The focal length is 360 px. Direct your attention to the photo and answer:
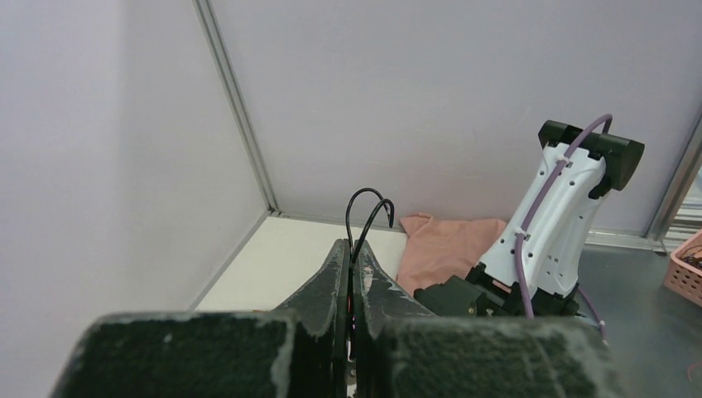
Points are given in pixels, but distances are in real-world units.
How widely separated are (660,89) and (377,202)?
655 mm

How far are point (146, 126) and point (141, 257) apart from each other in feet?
0.88

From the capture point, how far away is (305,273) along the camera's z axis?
894mm

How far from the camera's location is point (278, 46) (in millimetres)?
834

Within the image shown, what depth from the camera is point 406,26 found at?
0.72 meters

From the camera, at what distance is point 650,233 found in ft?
2.66

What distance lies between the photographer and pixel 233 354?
0.03m

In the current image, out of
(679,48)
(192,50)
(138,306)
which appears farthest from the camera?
(192,50)

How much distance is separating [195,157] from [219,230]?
0.684ft

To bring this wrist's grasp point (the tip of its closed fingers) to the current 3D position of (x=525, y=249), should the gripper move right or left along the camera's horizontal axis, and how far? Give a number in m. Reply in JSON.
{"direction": "right", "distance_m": 0.192}

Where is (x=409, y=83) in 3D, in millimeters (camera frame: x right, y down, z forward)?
(117, -258, 789)

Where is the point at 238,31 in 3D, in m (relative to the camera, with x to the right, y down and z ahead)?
(-0.281, -0.400, 0.842)

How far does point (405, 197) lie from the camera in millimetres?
985

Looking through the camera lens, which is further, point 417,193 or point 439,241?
point 417,193

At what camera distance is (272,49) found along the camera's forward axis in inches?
33.22

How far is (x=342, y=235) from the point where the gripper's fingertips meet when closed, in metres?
0.84

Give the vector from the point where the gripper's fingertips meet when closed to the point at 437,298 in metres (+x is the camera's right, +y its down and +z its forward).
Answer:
(0.081, 0.077, 0.199)

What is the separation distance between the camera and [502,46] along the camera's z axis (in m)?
0.69

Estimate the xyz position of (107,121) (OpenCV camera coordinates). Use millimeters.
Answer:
(-454, -143, 644)

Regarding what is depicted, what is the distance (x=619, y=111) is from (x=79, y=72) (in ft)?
3.23

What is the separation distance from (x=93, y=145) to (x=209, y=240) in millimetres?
369

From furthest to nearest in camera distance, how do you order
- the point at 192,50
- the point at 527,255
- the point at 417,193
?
the point at 417,193
the point at 192,50
the point at 527,255

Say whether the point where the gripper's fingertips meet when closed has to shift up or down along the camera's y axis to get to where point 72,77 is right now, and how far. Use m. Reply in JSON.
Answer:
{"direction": "up", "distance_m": 0.221}

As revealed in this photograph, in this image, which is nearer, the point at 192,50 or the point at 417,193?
the point at 192,50

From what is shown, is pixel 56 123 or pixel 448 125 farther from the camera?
pixel 448 125

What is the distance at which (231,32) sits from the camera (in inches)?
33.44

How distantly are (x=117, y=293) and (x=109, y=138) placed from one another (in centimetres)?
29.9
